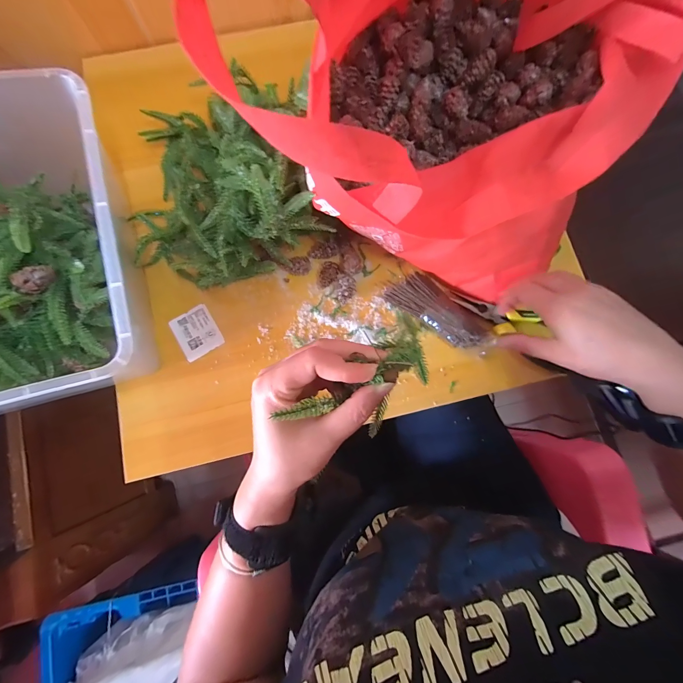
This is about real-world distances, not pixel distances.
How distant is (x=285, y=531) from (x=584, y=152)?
15.61 inches

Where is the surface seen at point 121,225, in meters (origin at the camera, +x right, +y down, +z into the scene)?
(-0.274, -0.144, 0.399)

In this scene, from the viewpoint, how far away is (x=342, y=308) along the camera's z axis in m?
0.398

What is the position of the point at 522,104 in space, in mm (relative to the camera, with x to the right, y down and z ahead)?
(201, -262, 354)

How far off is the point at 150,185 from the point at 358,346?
0.412 meters

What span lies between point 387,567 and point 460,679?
2.64 inches

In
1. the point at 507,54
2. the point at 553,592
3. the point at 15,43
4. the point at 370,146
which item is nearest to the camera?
the point at 370,146

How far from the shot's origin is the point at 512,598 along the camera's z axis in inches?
7.41

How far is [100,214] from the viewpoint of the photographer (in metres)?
0.273

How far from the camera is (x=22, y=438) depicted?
1.559 feet

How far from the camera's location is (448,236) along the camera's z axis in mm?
266

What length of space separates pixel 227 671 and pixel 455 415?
334 mm

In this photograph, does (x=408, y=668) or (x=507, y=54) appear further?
(x=507, y=54)

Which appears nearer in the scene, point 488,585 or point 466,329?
point 488,585

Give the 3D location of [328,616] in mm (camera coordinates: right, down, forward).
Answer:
(-8, 176, 205)

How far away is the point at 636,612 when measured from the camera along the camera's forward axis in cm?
16.9

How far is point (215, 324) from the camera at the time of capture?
394 mm

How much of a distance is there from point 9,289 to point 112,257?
0.353 ft

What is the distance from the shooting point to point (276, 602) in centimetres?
26.3

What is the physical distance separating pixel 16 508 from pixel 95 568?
187 mm

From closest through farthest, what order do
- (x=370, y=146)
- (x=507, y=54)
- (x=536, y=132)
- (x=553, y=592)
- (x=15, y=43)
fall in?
(x=370, y=146) → (x=553, y=592) → (x=536, y=132) → (x=507, y=54) → (x=15, y=43)

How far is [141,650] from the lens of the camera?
0.480 metres

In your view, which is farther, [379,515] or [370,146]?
[379,515]
